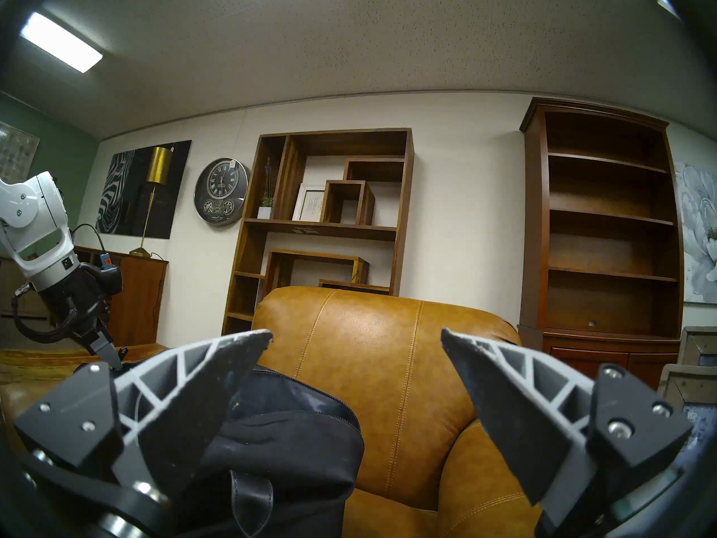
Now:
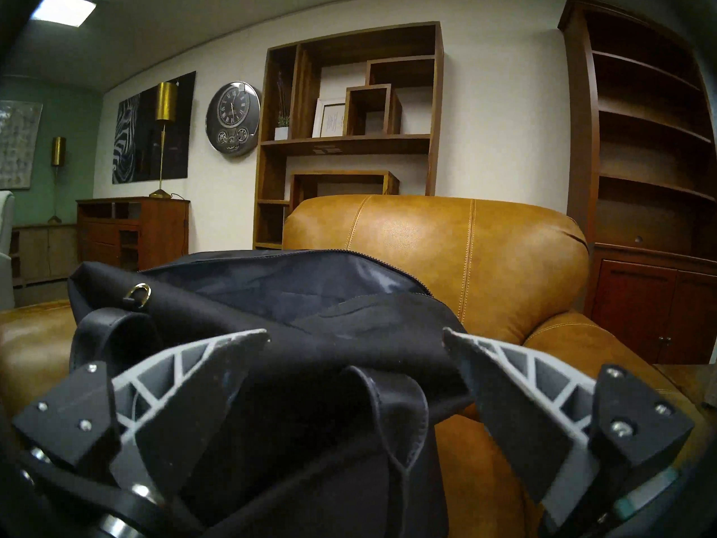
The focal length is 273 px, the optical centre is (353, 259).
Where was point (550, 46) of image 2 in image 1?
[510, 147]
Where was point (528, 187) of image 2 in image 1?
[484, 276]
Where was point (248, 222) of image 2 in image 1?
[223, 291]
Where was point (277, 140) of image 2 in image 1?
[259, 218]
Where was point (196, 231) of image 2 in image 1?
[171, 293]
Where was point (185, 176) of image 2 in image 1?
[167, 237]
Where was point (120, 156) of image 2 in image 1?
[107, 206]
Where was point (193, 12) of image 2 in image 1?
[194, 85]
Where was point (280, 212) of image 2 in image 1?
[255, 285]
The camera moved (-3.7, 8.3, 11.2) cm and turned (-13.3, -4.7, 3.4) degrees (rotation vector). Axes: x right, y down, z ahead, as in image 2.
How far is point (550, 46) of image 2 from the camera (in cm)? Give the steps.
Same point in image 1: (510, 147)
Lens distortion: too large to triangulate
Estimated depth ≈ 129.9 cm
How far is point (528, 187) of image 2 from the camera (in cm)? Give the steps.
Same point in image 1: (484, 276)
Lens distortion: too large to triangulate
Estimated depth ≈ 144.5 cm
